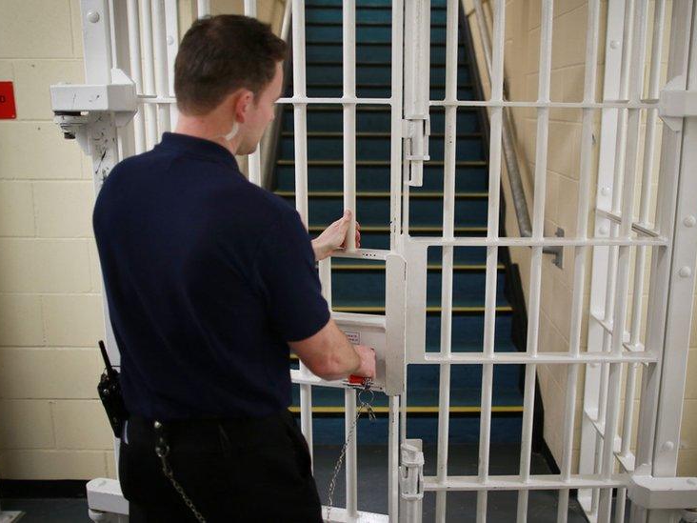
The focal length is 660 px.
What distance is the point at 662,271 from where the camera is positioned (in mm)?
1851

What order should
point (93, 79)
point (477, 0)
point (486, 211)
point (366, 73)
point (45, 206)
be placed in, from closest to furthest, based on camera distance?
point (93, 79) < point (45, 206) < point (477, 0) < point (486, 211) < point (366, 73)

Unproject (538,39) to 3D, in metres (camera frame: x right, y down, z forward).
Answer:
(0.88, -1.03, 3.02)

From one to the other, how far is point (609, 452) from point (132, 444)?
142cm

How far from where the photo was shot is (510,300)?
3435 millimetres

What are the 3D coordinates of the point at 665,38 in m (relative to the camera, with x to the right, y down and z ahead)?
(1.20, -0.85, 2.46)

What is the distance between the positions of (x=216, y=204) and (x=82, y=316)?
1.80m

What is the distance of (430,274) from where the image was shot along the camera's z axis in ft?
11.9

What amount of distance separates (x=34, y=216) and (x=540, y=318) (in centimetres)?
233

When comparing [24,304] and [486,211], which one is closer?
[24,304]

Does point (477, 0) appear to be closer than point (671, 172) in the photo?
No

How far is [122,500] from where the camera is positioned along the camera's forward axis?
195 cm

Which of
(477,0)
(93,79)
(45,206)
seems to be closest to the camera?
(93,79)

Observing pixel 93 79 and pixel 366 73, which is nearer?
pixel 93 79

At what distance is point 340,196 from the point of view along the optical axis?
3.78 metres

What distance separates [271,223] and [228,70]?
1.01 feet

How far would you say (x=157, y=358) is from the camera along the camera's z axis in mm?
1304

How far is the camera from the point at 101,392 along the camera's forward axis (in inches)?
60.6

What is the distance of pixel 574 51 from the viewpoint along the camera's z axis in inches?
101

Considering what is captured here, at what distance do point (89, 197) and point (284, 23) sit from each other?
1999mm

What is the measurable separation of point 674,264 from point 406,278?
76 cm

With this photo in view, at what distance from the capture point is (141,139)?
1.90 m

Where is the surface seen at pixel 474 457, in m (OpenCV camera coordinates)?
(0.59, 0.92, 3.06)
